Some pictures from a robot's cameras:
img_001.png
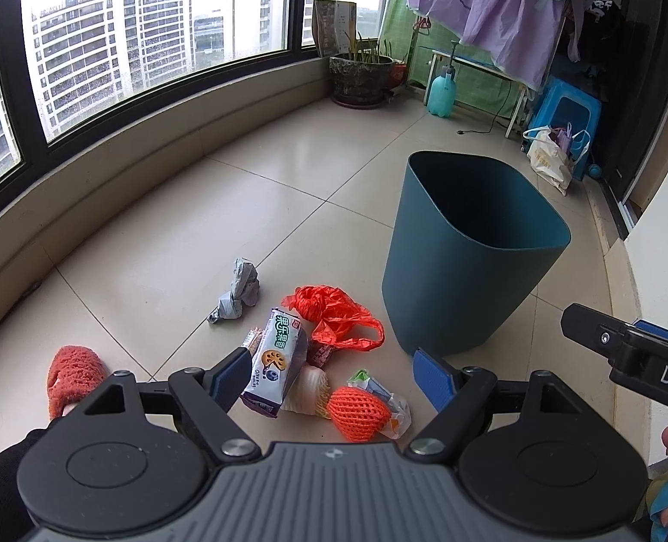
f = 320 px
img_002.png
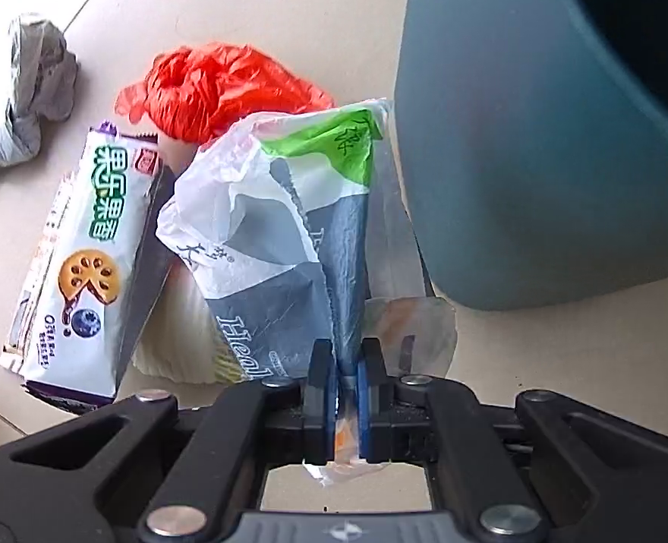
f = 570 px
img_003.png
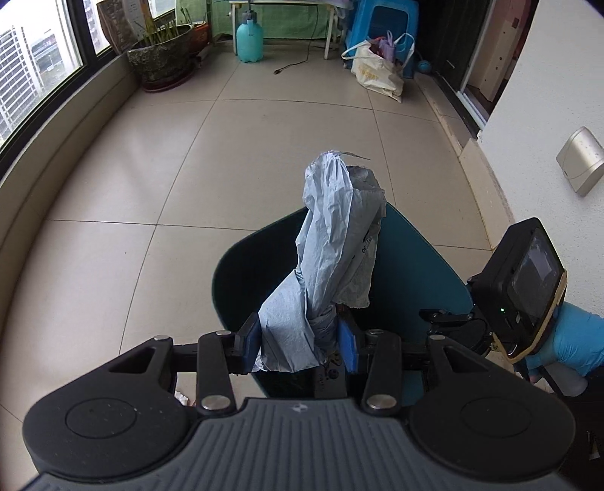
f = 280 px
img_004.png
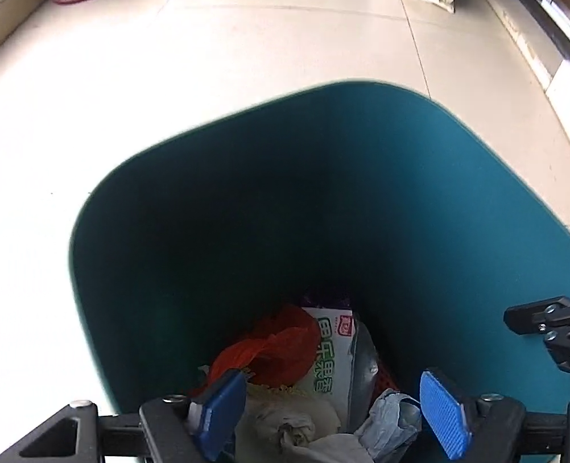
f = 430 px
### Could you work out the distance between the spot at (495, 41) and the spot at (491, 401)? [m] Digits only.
1.083

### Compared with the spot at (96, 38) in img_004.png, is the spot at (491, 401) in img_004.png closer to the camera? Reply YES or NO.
YES

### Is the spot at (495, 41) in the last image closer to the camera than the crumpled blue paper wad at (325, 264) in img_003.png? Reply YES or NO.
NO

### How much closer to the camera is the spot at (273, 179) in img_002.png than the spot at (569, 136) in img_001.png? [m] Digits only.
0.839

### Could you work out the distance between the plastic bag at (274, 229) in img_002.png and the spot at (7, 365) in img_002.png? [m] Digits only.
0.343

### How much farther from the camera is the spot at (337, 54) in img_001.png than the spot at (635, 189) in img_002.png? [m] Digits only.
1.189

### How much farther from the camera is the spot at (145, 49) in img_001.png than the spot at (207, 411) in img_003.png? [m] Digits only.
0.570

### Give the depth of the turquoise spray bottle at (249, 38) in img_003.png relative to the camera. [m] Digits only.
1.021

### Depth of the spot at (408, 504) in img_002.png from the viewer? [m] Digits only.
0.362

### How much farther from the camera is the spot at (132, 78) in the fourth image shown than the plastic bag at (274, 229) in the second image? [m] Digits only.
0.611

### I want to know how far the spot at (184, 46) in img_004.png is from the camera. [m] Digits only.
0.806

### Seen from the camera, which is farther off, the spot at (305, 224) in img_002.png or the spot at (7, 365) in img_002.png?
spot at (7, 365) in img_002.png

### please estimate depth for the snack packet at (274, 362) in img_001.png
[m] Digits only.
0.444

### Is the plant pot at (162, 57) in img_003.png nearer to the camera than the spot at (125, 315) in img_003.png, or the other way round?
spot at (125, 315) in img_003.png

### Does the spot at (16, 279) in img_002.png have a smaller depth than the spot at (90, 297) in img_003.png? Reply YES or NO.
YES

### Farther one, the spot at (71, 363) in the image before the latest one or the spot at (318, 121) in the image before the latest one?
spot at (318, 121) in the image before the latest one

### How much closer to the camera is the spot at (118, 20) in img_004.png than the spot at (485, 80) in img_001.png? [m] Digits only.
0.582

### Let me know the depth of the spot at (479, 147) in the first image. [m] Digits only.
1.228

